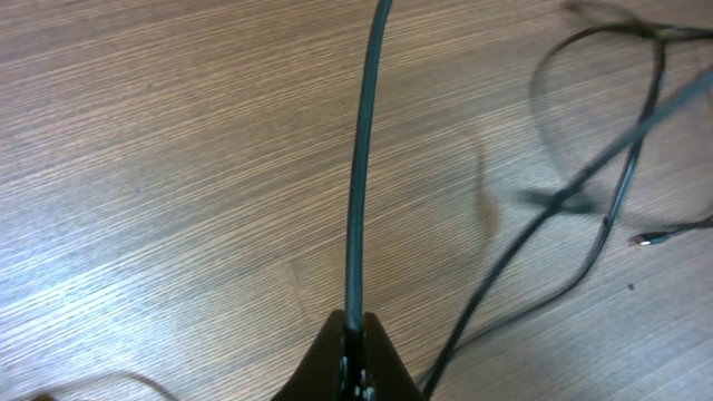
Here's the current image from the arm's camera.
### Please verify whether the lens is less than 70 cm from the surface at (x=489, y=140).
yep

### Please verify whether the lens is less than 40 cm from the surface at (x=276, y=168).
yep

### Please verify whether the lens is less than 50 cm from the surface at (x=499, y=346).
yep

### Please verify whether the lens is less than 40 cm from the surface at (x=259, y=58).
yep

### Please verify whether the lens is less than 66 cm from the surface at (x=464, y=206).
yep

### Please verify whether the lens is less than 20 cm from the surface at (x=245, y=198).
nope

